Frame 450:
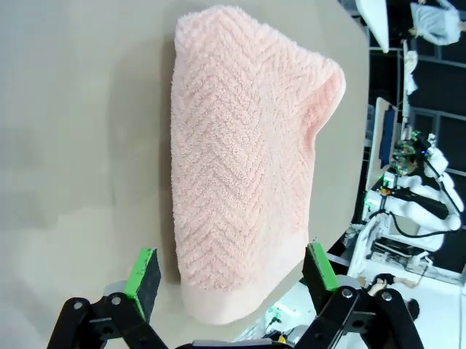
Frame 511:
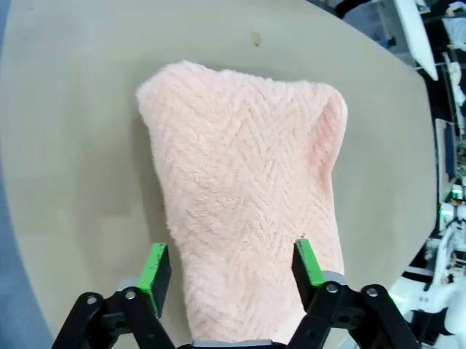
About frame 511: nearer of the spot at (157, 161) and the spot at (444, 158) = spot at (157, 161)
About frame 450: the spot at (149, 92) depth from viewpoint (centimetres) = 18.6
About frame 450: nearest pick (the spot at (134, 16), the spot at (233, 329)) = spot at (134, 16)
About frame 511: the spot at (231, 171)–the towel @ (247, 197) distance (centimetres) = 2.5
